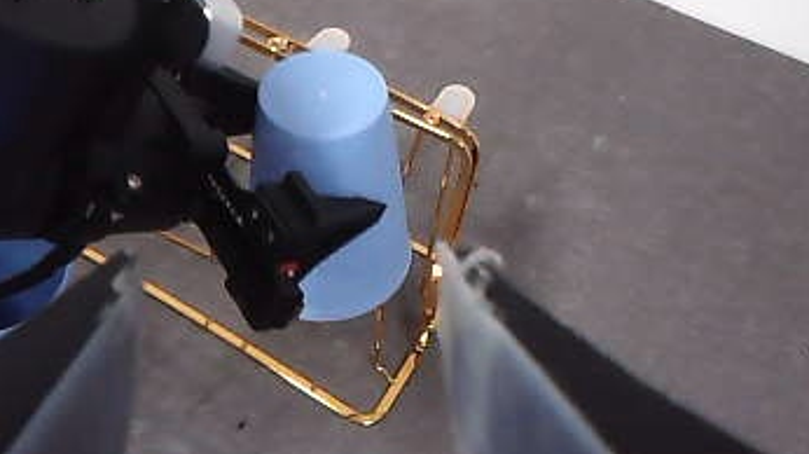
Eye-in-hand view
Robot, how far are your fingertips from the blue cup at (326, 125), in centimeters? Reply in plain English. Answer: Approximately 22.2cm.
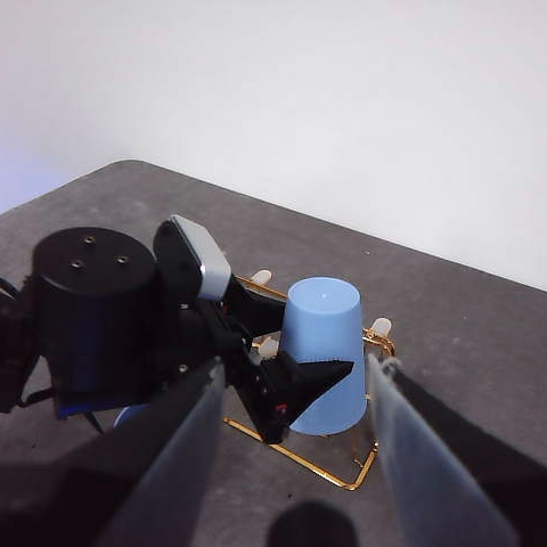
Robot, how far are your fingertips from the pale blue cup at (323, 316), in centimeters? Reply in plain English. Answer: Approximately 21.5cm.
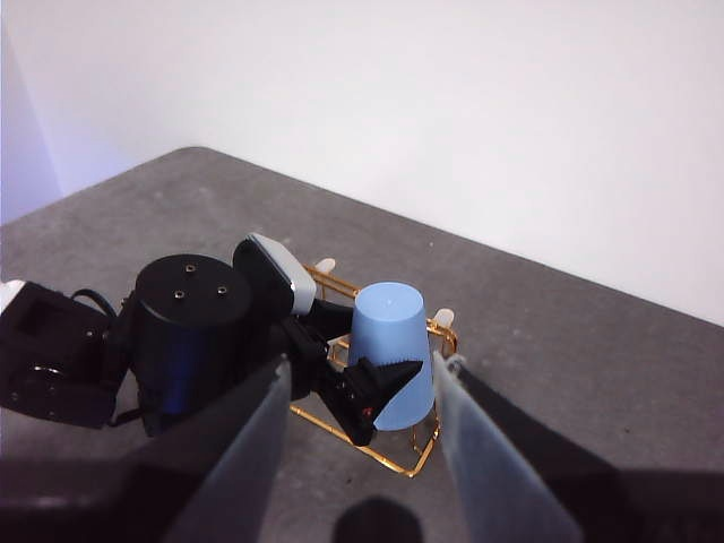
Robot, how far are your fingertips from the pale blue cup at (388, 317), in centimeters? Reply in plain English. Answer: Approximately 23.0cm.
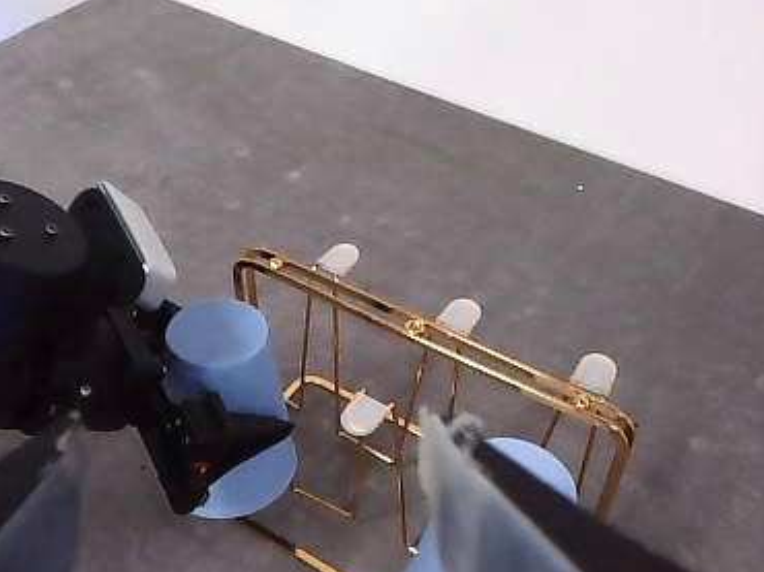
Robot, how far are your fingertips from the blue cup at (217, 339), in centimeters? Reply in plain English. Answer: Approximately 30.2cm.
